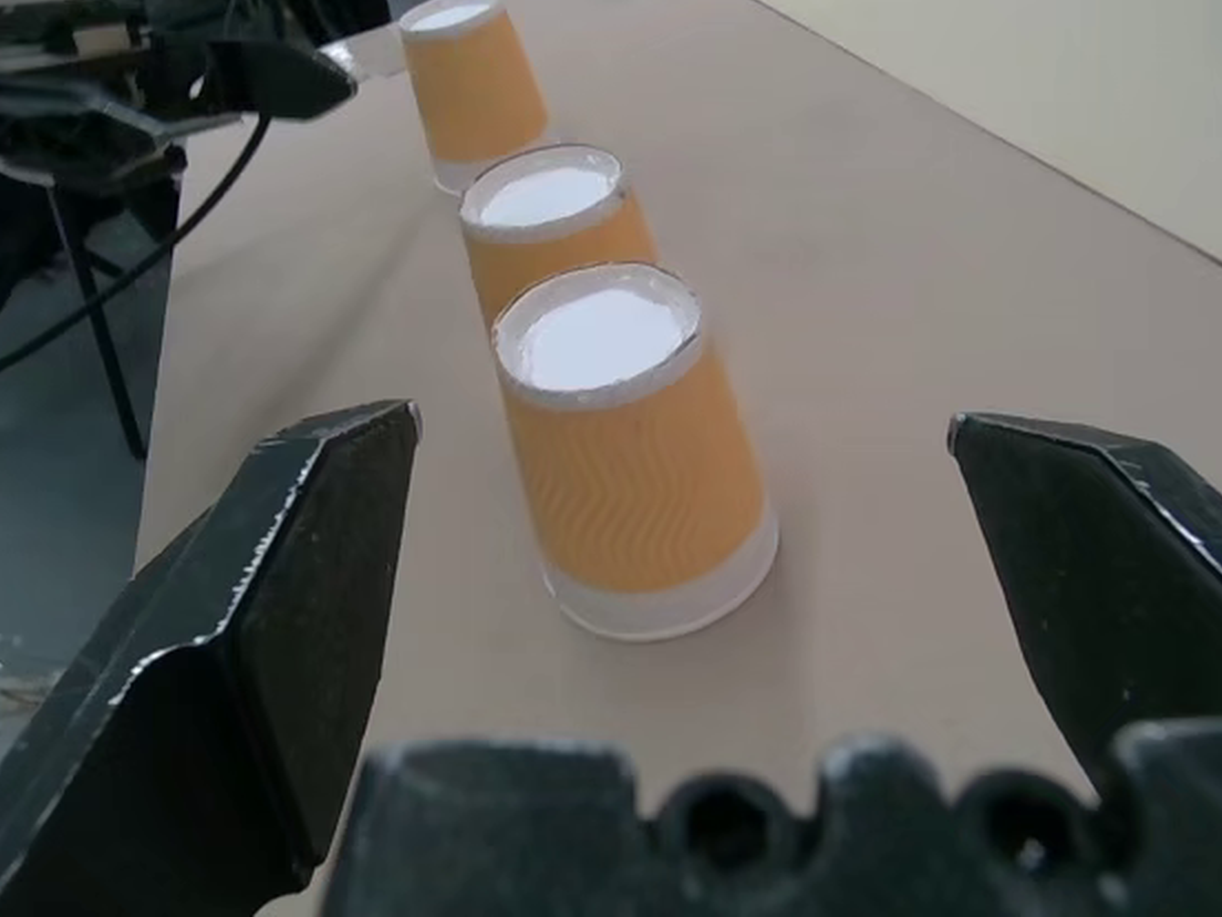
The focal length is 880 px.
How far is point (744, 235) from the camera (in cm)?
37.6
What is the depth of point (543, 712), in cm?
22.9
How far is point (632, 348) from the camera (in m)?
0.199
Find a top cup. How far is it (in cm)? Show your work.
Position in the image: (470, 74)
Endpoints: (416, 102), (532, 73)
Size in pixels = √((532 - 416)² + (102 - 73)²) = 120 px
Real size ≈ 5.9 cm
Distance = focal length · real size / size in pixels = 880 · 5.9 / 120 = 43.3 cm
